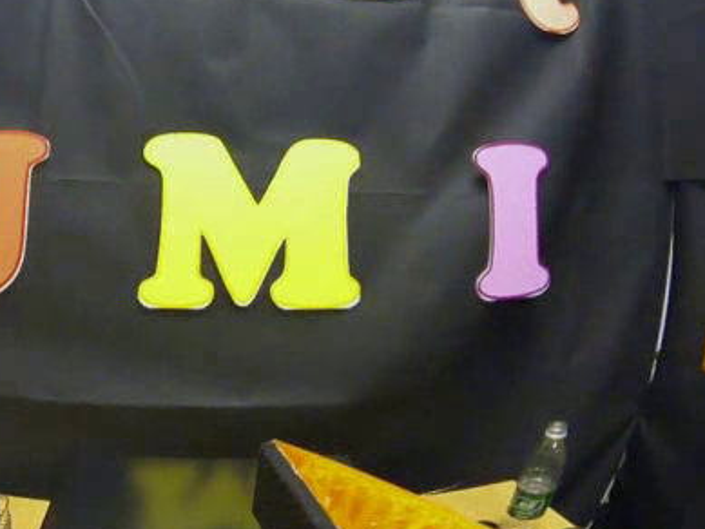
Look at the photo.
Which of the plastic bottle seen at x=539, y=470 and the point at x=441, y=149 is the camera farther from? the point at x=441, y=149
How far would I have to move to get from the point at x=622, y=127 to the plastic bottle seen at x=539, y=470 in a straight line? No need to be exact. approx. 0.66 meters
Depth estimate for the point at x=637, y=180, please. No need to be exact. approx. 0.96 meters
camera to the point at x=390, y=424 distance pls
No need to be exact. approx. 0.88 meters
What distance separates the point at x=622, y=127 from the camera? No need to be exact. approx. 0.95 meters
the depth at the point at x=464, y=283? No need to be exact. approx. 0.90 meters
